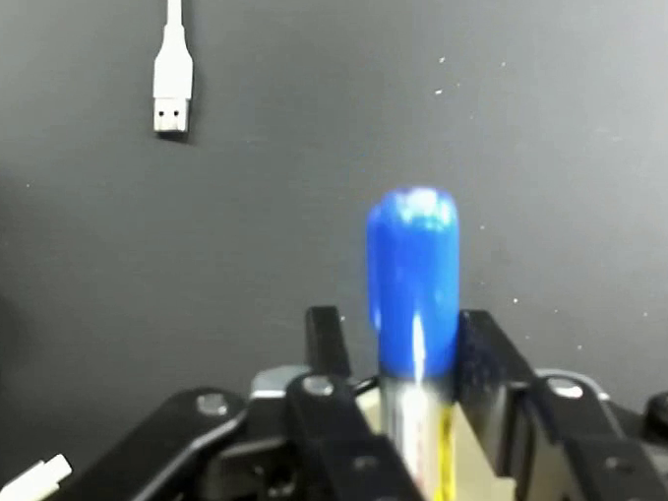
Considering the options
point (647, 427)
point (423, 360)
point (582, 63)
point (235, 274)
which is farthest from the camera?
point (582, 63)

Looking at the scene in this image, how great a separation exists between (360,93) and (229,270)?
3.37 inches

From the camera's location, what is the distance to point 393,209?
0.16 metres

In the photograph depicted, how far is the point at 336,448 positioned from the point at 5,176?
212mm

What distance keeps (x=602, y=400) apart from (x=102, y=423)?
0.601ft

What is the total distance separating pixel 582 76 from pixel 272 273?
0.474ft

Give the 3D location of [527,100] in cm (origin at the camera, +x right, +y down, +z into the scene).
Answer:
(7.5, -5.8, 29.0)

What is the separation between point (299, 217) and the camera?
27.3cm

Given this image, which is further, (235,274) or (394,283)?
(235,274)

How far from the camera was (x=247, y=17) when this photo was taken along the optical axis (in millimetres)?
283

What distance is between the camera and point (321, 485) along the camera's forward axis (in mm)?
96

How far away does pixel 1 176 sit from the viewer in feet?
0.86

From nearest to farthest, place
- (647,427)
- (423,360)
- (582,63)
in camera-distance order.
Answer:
(647,427) < (423,360) < (582,63)

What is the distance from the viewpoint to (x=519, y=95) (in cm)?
29.0

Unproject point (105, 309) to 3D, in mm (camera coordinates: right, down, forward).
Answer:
(-84, 22, 260)

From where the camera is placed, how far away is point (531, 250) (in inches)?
11.06

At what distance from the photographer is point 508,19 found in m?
0.29

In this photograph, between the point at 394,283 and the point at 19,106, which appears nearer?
the point at 394,283

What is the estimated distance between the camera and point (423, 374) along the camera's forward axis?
0.16m

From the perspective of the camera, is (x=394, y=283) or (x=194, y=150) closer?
(x=394, y=283)

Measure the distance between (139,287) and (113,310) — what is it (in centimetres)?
1.2

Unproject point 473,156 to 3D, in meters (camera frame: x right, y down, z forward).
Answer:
(0.053, -0.036, 0.284)

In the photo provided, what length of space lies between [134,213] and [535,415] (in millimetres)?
183
